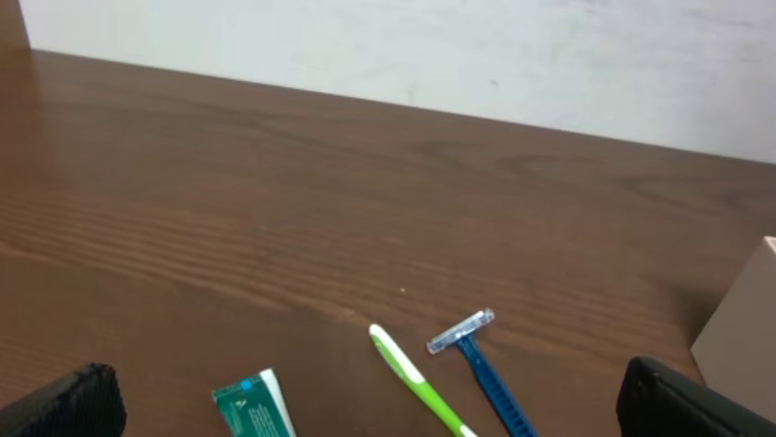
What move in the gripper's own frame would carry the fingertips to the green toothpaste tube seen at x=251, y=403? left 53 mm / down 135 mm / forward 121 mm
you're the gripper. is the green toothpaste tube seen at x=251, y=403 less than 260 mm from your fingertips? yep
